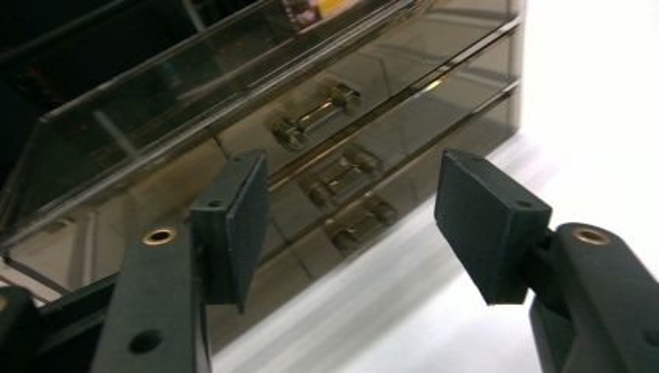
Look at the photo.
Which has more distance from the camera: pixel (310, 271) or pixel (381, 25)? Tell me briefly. Of pixel (381, 25) and pixel (310, 271), the one farther from the camera is pixel (310, 271).
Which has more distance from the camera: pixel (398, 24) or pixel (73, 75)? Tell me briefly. Of pixel (73, 75) and pixel (398, 24), the one farther from the camera is pixel (73, 75).
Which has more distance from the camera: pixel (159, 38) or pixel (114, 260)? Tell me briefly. Of pixel (114, 260) and pixel (159, 38), the one farther from the camera is pixel (159, 38).
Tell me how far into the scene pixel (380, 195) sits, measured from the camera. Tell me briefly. From the lens, pixel (380, 195) is about 0.171 meters away.
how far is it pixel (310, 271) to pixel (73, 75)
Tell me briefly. distance from pixel (310, 271) to pixel (73, 75) is roughly 1.782 meters
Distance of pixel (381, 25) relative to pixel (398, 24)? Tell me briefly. Pixel (398, 24) and pixel (381, 25) are 0.008 meters apart.
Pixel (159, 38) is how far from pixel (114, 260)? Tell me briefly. The direct distance between pixel (114, 260) and pixel (159, 38) works out to 1.674 meters.
